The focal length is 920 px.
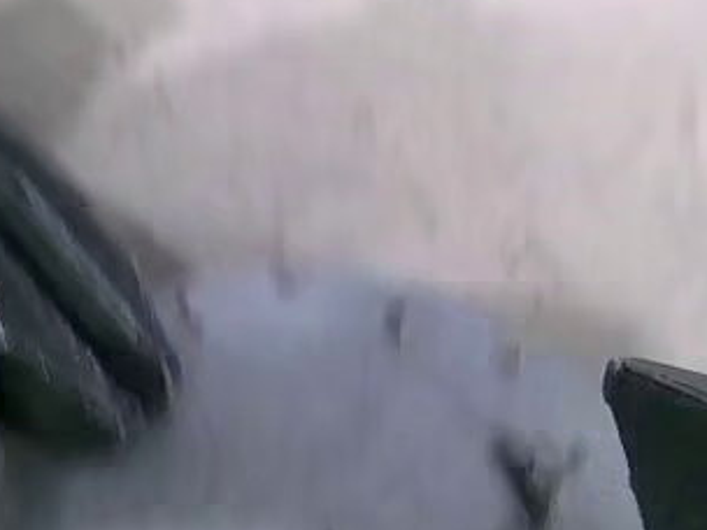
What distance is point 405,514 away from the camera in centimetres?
11.5

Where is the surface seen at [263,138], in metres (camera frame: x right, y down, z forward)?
(-0.020, -0.028, 0.204)

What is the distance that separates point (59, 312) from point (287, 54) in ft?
0.426

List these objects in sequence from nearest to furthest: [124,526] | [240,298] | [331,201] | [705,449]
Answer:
[705,449]
[124,526]
[240,298]
[331,201]

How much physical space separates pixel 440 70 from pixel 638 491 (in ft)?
0.454

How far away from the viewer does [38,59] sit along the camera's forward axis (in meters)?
0.223

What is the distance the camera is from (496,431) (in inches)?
5.02

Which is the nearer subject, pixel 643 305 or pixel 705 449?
pixel 705 449

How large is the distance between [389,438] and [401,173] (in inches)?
3.33

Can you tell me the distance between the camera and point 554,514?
4.60 inches

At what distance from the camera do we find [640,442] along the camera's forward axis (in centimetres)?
9.6

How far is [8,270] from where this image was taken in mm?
104

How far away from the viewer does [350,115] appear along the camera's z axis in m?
0.208

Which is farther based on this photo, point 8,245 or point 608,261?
point 608,261

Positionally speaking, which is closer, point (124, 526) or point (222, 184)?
point (124, 526)

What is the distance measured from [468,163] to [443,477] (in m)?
0.093

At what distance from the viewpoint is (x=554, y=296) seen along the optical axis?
0.173 m

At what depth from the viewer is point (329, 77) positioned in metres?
0.216

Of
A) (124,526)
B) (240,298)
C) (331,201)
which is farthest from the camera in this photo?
(331,201)

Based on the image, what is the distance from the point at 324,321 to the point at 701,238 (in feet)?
0.270

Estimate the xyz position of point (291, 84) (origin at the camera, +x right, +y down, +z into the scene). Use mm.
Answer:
(-15, -41, 215)

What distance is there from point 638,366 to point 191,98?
139 millimetres

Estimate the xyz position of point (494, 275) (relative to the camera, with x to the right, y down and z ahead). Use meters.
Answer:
(0.026, 0.002, 0.177)
